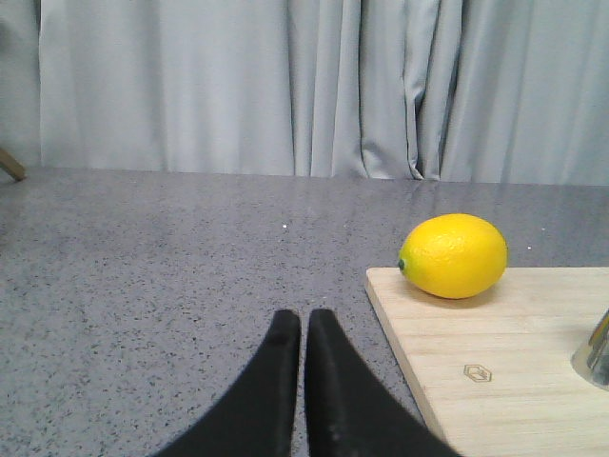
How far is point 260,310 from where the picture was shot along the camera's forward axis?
386 millimetres

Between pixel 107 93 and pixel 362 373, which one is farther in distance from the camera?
pixel 107 93

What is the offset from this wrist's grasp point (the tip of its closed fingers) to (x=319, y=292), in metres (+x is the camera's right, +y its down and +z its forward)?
(0.013, 0.041, 0.301)

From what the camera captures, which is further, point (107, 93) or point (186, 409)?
point (107, 93)

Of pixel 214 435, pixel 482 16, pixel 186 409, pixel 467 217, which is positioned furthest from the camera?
pixel 482 16

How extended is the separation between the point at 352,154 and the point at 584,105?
362mm

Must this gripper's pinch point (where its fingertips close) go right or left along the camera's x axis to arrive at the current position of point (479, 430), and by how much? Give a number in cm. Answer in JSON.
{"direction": "right", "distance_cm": 9.5}

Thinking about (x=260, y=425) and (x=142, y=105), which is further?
(x=142, y=105)

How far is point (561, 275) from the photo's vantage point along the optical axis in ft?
1.424

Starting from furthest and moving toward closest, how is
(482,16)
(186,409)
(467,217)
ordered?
(482,16)
(467,217)
(186,409)

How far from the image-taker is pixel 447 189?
719 mm

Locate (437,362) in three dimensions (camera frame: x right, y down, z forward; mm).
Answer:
(86, 100, 309)

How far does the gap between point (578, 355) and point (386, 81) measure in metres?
0.469

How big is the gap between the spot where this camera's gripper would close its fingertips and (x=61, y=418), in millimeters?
228

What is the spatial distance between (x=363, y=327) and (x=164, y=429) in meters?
0.165

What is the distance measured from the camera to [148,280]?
16.68 inches

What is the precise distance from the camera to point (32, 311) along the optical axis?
37.0 cm

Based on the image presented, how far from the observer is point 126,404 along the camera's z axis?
286mm

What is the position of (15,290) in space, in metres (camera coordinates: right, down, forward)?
(-0.243, 0.068, 0.397)

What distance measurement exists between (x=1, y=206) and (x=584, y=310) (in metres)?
0.621

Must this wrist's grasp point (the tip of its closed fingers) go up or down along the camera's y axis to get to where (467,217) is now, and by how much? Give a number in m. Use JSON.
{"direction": "up", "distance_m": 0.027}

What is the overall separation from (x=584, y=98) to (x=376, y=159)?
1.073ft

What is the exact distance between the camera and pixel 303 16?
26.55 inches

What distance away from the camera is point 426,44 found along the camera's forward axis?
662mm

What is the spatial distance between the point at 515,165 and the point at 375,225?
35.2cm

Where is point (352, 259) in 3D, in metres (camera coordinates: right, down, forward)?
(0.049, 0.052, 0.483)

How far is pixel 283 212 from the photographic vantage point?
0.593 metres
